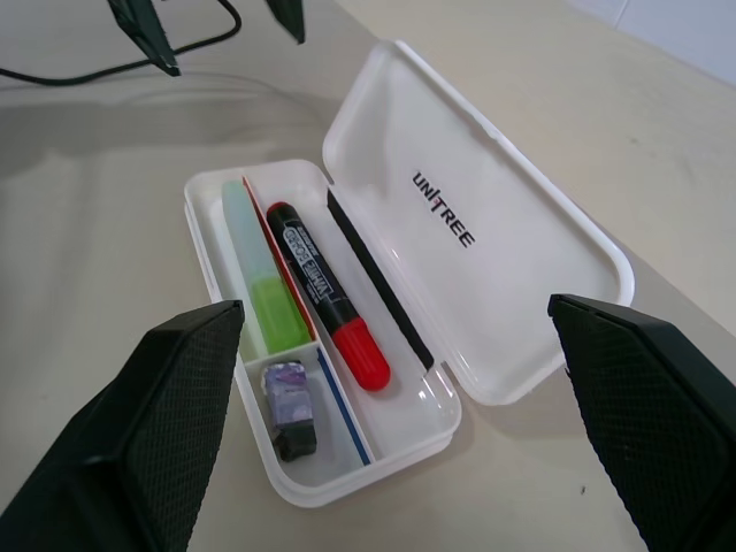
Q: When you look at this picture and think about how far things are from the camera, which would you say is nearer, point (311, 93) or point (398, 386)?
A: Point (398, 386).
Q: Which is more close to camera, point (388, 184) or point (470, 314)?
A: Point (470, 314).
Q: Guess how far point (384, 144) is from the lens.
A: 0.247 m.
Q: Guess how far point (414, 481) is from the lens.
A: 0.187 m.
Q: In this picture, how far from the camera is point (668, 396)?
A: 0.065 m.
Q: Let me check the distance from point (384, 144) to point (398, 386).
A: 0.128 m.
